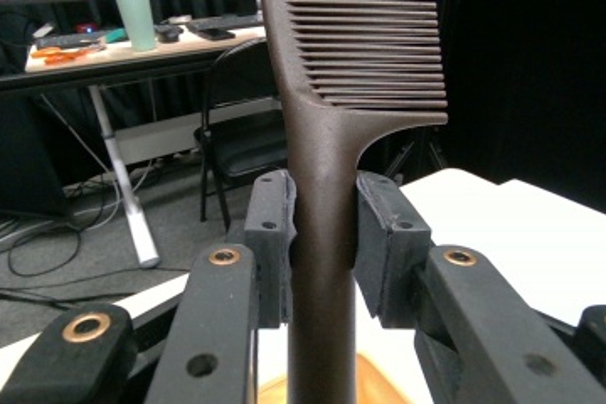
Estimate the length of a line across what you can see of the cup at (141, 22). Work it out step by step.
Actual size: about 7.4 cm
Edge pixels: (124, 26), (152, 21)
Apparent size = sqrt((152 - 124)^2 + (26 - 21)^2) = 28 px
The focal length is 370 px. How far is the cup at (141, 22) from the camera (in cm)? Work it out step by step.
Distance = focal length * actual size / apparent size = 370 * 7.4 / 28 = 97.8 cm
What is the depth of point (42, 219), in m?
1.465
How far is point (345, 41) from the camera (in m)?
0.102
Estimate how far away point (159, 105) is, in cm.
169.0
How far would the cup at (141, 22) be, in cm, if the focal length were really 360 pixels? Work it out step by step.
Distance = focal length * actual size / apparent size = 360 * 7.4 / 28 = 95.1 cm
